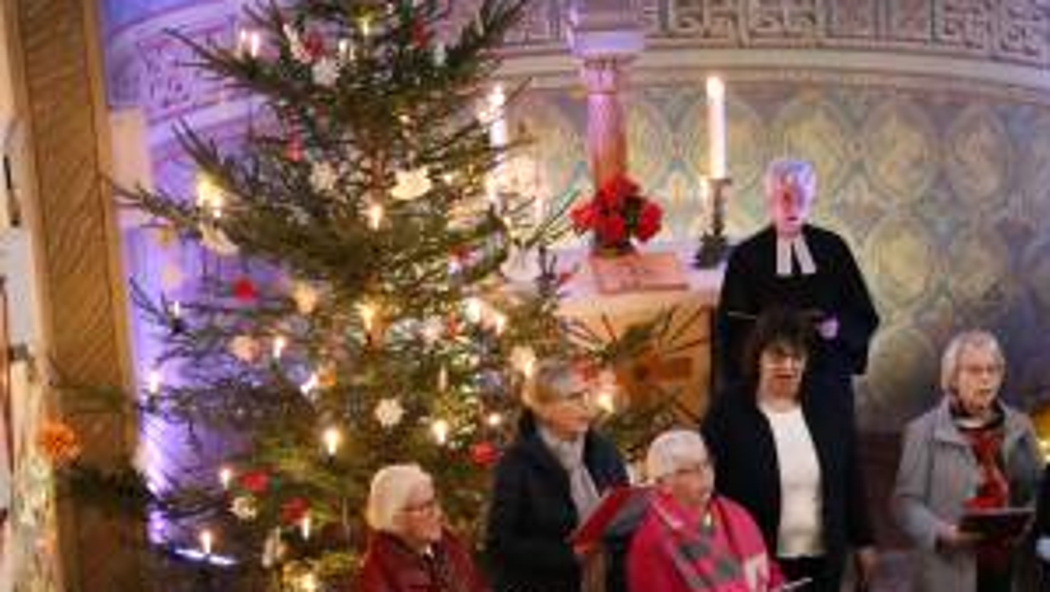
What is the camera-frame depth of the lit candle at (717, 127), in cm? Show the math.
Edges: (715, 73), (719, 181)
Actual size parallel to the image plane ≈ 41.3 cm
Size in pixels = √((719 − 715)² + (181 − 73)²) = 108 px
Focal length ≈ 2970 px
Distance from the camera = focal length × actual size ÷ size in pixels = 2970 × 41.3 ÷ 108 = 1135.7 cm
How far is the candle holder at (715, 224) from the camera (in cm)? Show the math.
Edges: (725, 179), (708, 271)
Actual size parallel to the image plane ≈ 37.0 cm
Size in pixels = √((725 − 708)² + (271 − 179)²) = 94 px
Distance from the camera = focal length × actual size ÷ size in pixels = 2970 × 37.0 ÷ 94 = 1169.0 cm
